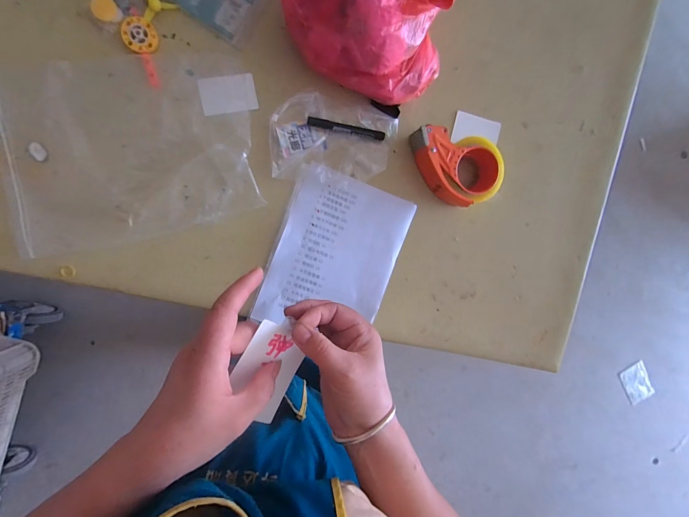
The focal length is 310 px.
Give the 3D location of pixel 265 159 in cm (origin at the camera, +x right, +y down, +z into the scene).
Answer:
(-13.7, -17.1, 53.9)

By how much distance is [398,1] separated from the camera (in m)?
0.419

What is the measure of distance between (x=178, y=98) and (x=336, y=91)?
25.9 cm

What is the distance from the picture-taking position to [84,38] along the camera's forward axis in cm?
48.4

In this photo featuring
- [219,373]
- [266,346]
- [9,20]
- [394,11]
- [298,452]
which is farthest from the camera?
[9,20]

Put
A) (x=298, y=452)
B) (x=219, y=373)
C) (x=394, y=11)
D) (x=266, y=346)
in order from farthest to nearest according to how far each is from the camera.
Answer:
(x=394, y=11) > (x=298, y=452) > (x=266, y=346) > (x=219, y=373)

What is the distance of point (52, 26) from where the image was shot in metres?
0.479

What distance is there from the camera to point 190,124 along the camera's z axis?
1.670 ft

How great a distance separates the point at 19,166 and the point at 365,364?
2.023 ft

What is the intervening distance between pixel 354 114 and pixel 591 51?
486mm

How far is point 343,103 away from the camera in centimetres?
54.5

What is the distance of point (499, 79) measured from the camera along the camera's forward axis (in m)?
0.606

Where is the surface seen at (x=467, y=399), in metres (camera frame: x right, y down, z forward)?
(0.611, 0.701, 1.545)

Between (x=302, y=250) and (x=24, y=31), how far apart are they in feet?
1.751

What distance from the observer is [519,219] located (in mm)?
618

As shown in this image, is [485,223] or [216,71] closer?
[216,71]

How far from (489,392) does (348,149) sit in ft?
5.035

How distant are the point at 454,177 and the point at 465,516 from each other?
1857mm

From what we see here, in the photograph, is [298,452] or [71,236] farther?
[71,236]

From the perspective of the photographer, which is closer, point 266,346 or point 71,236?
point 266,346

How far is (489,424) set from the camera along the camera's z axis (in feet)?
5.217

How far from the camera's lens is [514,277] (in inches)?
24.70

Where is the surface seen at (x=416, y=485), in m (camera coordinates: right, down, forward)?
(0.066, 0.207, 0.285)
